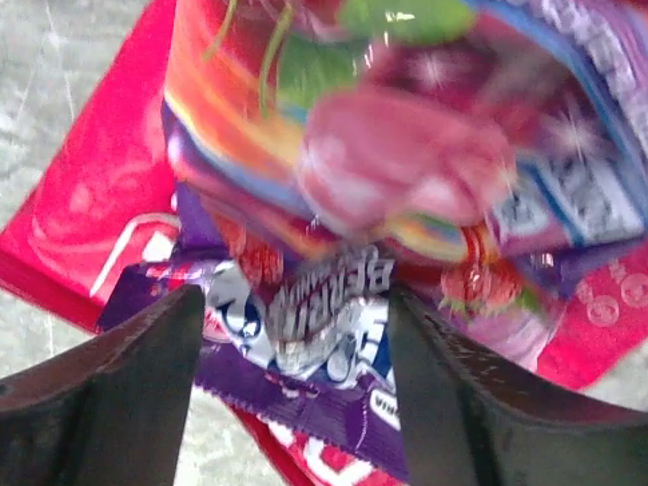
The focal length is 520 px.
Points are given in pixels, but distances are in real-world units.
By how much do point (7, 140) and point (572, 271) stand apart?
208mm

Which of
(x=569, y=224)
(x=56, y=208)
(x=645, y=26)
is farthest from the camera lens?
(x=56, y=208)

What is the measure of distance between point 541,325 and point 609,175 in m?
0.054

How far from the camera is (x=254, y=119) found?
109 mm

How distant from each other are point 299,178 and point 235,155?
15 mm

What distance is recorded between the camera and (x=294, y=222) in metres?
0.121

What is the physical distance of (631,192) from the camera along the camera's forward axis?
0.102 m

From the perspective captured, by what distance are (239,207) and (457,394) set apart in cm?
6.9

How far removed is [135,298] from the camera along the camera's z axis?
15.9cm

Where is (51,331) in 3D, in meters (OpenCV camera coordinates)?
(-0.125, 0.041, 0.237)

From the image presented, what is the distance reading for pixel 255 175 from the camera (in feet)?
0.384

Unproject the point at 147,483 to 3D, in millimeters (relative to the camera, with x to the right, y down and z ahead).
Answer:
(-35, 48, 103)

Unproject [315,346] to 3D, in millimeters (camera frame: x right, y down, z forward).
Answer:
(-2, 28, 141)

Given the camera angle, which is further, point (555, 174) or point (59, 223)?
point (59, 223)

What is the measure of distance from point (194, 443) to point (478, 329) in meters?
0.162

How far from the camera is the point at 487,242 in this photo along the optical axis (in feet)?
0.394

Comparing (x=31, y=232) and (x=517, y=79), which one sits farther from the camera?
(x=31, y=232)

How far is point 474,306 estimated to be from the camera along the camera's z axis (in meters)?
0.135

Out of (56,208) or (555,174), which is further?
(56,208)

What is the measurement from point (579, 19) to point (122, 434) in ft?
0.346

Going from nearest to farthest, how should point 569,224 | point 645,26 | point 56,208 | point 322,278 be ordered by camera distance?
point 645,26 → point 569,224 → point 322,278 → point 56,208

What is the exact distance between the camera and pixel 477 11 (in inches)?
3.44

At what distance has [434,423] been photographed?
0.276 ft
